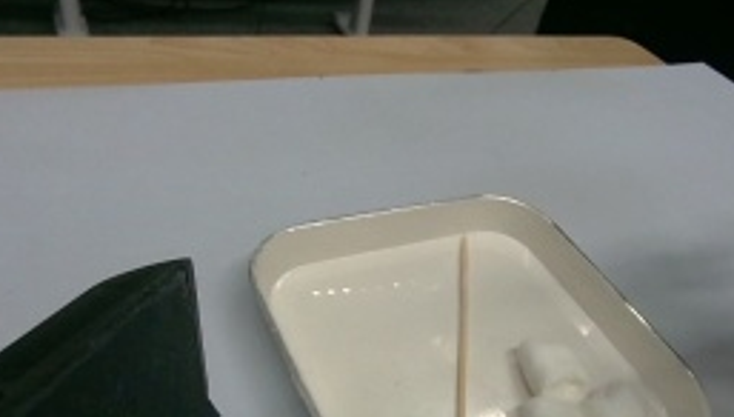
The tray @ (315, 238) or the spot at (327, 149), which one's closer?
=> That's the tray @ (315, 238).
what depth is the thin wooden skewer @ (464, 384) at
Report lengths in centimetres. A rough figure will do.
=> It's 24 centimetres away.
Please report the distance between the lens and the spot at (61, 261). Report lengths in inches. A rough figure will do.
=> Roughly 10 inches from the viewpoint.
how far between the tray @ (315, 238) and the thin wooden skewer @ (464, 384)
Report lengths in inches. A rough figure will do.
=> That's roughly 3 inches.
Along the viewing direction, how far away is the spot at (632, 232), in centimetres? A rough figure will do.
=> Somewhere near 34 centimetres.
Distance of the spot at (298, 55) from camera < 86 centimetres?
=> Yep
